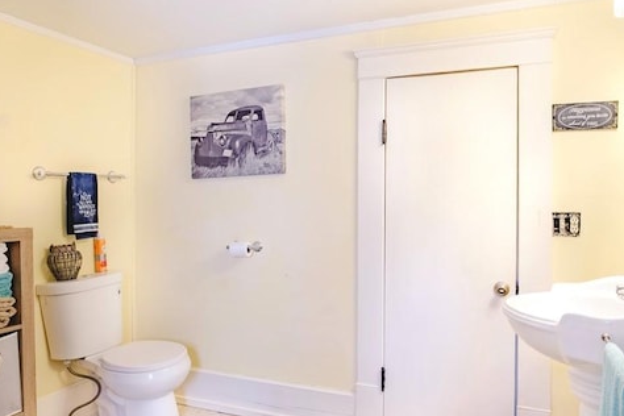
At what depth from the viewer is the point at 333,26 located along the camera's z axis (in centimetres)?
225

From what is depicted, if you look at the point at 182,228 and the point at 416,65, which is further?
the point at 182,228

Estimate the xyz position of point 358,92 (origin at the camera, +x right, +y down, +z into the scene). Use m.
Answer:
(0.25, -0.61, 2.18)

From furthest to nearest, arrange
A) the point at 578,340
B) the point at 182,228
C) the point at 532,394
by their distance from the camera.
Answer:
the point at 182,228 > the point at 532,394 > the point at 578,340

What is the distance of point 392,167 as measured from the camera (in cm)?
211

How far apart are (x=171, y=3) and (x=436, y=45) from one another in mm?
1295

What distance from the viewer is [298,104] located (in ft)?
7.71

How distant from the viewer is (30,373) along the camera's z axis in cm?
181

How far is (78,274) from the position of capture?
245 centimetres

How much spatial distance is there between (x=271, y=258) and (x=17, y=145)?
1433mm

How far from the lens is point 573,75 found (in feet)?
5.94

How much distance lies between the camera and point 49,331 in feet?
7.50

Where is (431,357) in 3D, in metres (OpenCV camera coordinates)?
(0.61, 0.76, 2.04)

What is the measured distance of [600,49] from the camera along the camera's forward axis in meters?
1.77

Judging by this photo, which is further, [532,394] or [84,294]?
[84,294]

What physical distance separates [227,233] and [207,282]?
13.4 inches

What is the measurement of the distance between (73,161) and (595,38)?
2.80m

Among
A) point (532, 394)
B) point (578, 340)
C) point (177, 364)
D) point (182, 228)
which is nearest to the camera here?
point (578, 340)

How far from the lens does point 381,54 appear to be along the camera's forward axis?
2.12m

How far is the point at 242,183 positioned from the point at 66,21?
122cm

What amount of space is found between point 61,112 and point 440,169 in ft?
6.95

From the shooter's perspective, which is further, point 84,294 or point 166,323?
point 166,323

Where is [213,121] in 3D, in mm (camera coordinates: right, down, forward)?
(-592, -527, 2580)
